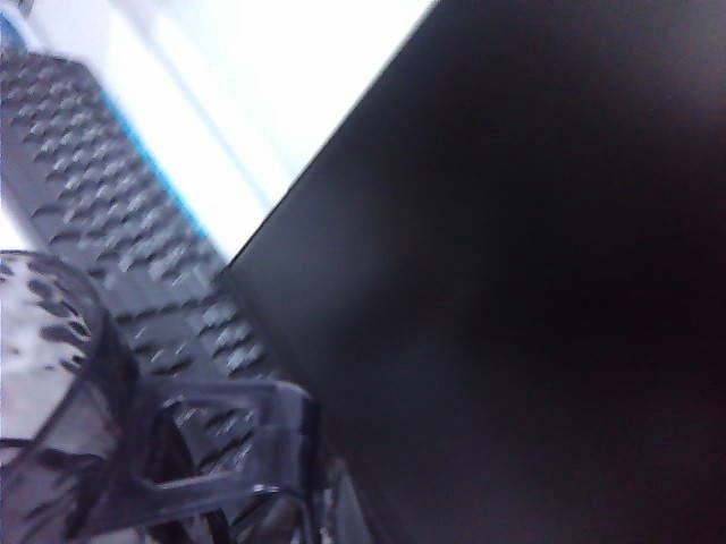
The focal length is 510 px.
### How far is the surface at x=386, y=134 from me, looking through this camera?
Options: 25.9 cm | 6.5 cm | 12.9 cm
25.9 cm

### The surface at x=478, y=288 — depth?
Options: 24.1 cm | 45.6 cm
24.1 cm

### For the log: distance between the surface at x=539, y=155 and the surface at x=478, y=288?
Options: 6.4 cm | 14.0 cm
6.4 cm

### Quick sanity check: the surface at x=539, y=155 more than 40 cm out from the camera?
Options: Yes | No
No

